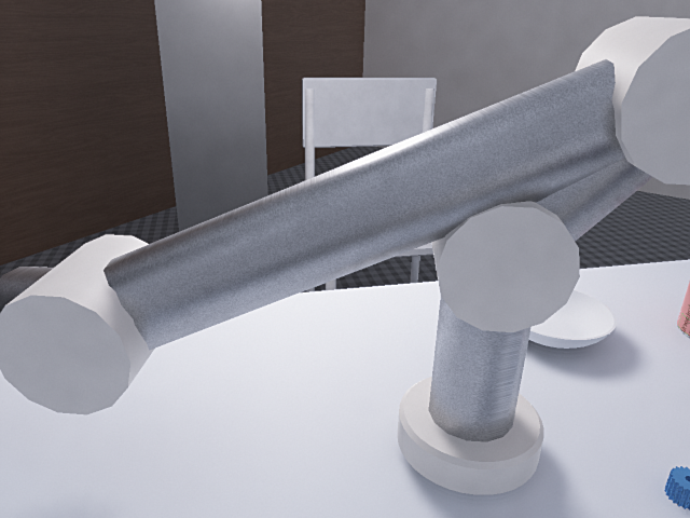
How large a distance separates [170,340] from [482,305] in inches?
8.81

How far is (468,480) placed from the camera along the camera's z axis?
1.463 feet

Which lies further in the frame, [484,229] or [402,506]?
[402,506]

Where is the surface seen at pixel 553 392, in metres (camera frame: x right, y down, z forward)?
(0.216, 0.138, 0.580)

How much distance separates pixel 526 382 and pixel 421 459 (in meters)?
0.187

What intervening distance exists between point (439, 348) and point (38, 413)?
1.254ft

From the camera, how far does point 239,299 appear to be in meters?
0.383

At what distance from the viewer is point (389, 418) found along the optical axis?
53.8 centimetres

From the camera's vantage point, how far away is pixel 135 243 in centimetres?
44.2

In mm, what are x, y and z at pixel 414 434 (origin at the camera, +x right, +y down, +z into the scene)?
(58, 146, 469)

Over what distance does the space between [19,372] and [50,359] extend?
0.088 feet

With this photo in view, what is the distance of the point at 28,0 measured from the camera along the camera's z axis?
7.354 feet

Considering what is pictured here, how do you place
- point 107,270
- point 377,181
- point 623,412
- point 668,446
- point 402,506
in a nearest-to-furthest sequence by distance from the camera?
point 377,181
point 107,270
point 402,506
point 668,446
point 623,412

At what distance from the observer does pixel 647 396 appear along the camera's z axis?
57.7cm

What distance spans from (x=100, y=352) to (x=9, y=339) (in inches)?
2.43

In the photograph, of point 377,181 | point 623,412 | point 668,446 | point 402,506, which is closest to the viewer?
point 377,181

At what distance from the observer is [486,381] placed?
0.437m

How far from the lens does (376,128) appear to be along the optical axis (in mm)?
1773

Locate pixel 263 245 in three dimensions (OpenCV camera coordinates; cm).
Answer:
(-5.4, -0.9, 37.0)

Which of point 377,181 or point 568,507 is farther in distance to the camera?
point 568,507

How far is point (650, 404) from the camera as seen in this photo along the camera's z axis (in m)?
0.566

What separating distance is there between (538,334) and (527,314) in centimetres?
25.0

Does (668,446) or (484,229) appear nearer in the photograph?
(484,229)
